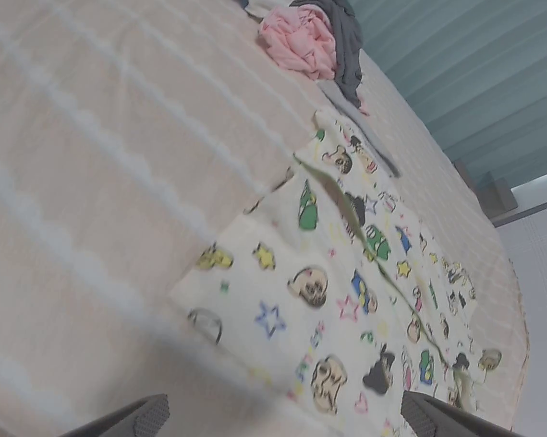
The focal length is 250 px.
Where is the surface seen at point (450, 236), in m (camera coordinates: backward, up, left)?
(-0.604, -0.030, -0.493)

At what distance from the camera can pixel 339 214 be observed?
0.282 meters

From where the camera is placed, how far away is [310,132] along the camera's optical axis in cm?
35.0

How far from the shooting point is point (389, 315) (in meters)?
0.268

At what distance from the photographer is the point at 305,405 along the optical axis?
158 mm

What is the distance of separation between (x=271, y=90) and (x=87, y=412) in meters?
0.388

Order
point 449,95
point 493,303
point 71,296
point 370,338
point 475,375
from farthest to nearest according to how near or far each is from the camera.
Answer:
1. point 449,95
2. point 493,303
3. point 475,375
4. point 370,338
5. point 71,296

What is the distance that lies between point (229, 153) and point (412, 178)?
1.640 ft

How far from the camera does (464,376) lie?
0.299 meters

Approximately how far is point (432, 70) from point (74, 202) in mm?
1653

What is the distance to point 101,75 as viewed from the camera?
19.3 cm

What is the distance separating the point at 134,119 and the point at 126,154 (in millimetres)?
39

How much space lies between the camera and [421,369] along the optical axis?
0.878 ft

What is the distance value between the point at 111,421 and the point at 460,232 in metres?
0.954

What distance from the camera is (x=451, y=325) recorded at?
1.144 feet

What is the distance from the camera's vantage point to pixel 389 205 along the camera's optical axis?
1.228ft

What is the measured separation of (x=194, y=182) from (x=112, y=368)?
14.6cm

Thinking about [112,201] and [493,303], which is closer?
[112,201]

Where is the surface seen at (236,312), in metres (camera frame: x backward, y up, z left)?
(-0.163, -0.064, 0.027)

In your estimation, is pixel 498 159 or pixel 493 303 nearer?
pixel 493 303

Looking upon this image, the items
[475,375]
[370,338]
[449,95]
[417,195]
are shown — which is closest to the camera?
[370,338]

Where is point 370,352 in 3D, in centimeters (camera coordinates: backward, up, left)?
(-22.1, -13.6, -10.1)

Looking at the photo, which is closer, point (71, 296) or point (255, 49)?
point (71, 296)
